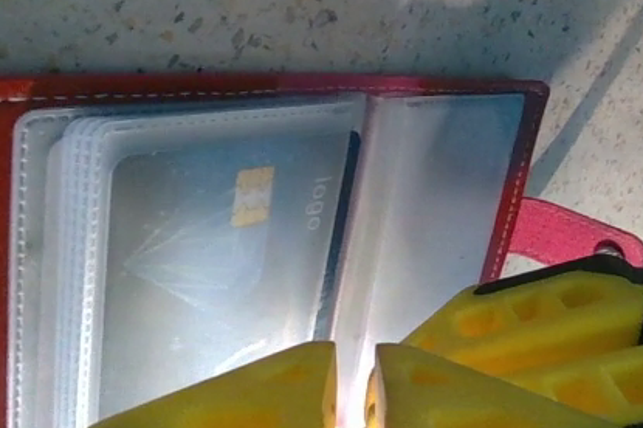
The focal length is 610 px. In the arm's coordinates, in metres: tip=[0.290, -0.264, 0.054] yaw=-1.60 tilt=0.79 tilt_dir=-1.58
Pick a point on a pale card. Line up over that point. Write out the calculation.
Pale card: at (223, 239)
Spot straight below the gripper: (241, 286)
Error right in the picture ≈ -0.002 m
Error up in the picture ≈ 0.012 m
Picture right, in the arm's axes = (cos(yaw), sin(yaw)) = (cos(-1.60), sin(-1.60)) = (-0.029, -1.000)
Picture up, in the arm's axes = (-sin(yaw), cos(yaw)) = (1.000, -0.029)
Move = error right × picture right + error up × picture up = -0.002 × (-0.029, -1.000) + 0.012 × (1.000, -0.029) = (0.012, 0.002) m
Goal = tip + move = (0.290, -0.264) + (0.012, 0.002) = (0.302, -0.262) m
Length of the move = √(0.012² + 0.002²) = 0.012 m
Already lined up (within 0.02 m)? 0.012 < 0.02, so yes
